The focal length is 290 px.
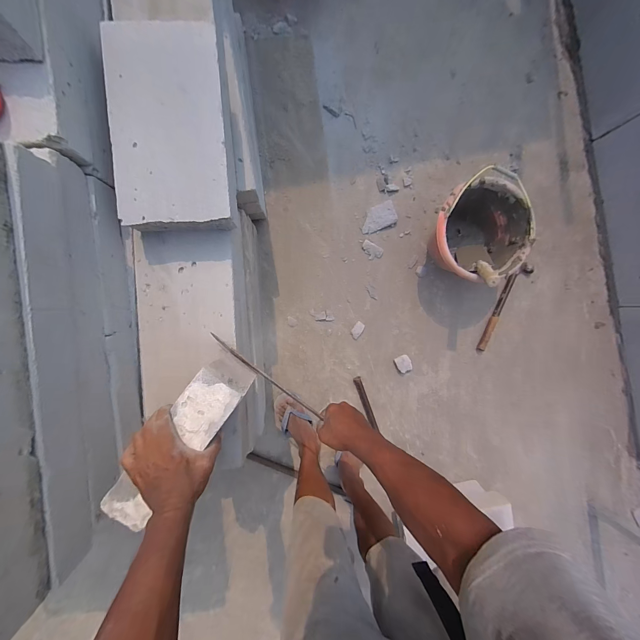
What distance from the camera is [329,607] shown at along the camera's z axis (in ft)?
1.562

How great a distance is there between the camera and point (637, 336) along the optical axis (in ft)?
3.395

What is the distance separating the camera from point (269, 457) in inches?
40.10

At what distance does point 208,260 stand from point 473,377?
98.3 centimetres

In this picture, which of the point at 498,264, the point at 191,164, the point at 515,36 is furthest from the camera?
the point at 515,36

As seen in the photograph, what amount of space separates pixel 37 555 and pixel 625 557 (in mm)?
1792

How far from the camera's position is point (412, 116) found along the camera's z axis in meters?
1.006

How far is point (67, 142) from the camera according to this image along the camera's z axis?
1.516 feet

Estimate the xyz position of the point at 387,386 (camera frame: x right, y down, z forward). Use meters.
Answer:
(0.241, 0.240, 1.032)

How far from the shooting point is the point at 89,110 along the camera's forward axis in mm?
510

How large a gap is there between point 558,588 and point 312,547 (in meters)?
0.466

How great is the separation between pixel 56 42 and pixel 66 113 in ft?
0.372

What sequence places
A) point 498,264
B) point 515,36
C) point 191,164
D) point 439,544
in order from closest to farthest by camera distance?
point 439,544 → point 191,164 → point 498,264 → point 515,36

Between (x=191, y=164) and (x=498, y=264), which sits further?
(x=498, y=264)

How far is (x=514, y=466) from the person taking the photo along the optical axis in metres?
1.087

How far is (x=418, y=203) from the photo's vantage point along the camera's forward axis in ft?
3.315

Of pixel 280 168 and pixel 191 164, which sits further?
pixel 280 168

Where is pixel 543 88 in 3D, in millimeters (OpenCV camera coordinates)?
(797, -826, 1030)

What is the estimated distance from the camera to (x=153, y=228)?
0.566 m

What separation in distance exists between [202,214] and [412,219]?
0.736 meters

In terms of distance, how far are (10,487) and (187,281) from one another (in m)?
0.394

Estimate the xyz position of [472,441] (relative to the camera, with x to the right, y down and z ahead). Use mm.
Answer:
(573, 457, 1084)

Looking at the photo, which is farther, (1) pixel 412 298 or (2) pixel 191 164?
(1) pixel 412 298
